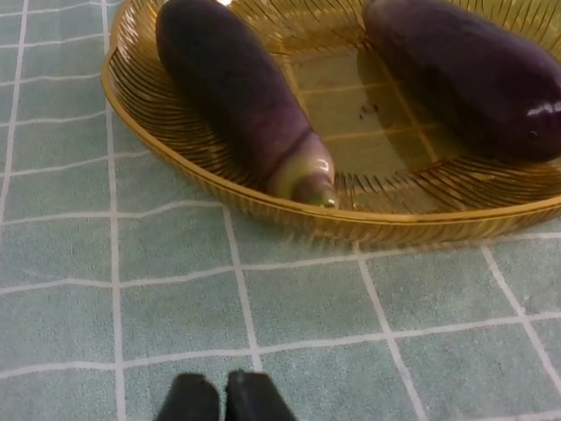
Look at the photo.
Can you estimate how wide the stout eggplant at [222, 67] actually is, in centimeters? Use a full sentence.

Width-wise, the stout eggplant at [222, 67] comes in at 3.7 cm.

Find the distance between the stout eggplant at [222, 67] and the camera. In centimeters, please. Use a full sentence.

The stout eggplant at [222, 67] is at a depth of 35.3 cm.

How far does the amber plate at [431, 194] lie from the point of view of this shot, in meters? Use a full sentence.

The amber plate at [431, 194] appears at a camera distance of 0.335 m.

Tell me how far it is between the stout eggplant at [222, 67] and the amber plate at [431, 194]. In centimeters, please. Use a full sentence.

The real-world distance between the stout eggplant at [222, 67] and the amber plate at [431, 194] is approximately 10.6 cm.

